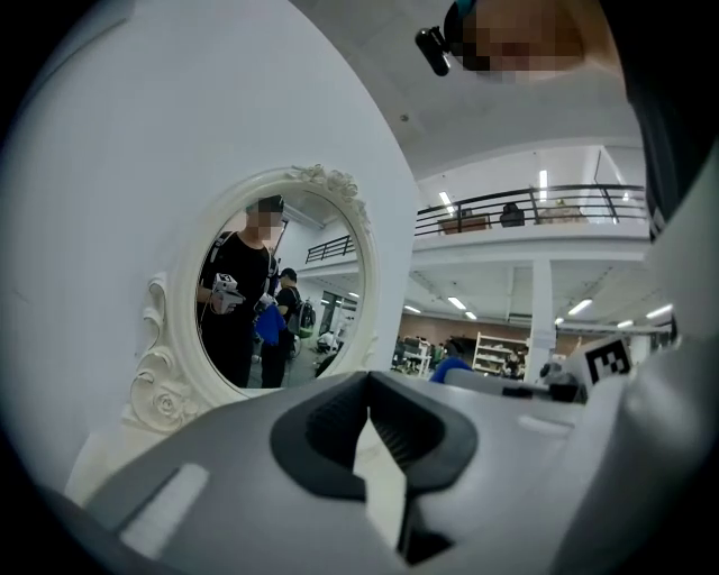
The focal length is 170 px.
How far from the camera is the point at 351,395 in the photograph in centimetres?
8.7

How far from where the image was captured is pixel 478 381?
4.92 inches

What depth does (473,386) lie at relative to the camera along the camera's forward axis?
0.126m

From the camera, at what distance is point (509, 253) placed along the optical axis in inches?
73.53

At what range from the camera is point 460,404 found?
0.193 ft

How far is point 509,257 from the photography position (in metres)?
1.864

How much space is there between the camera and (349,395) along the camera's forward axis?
8.6 centimetres

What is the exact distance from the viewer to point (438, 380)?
0.522 ft
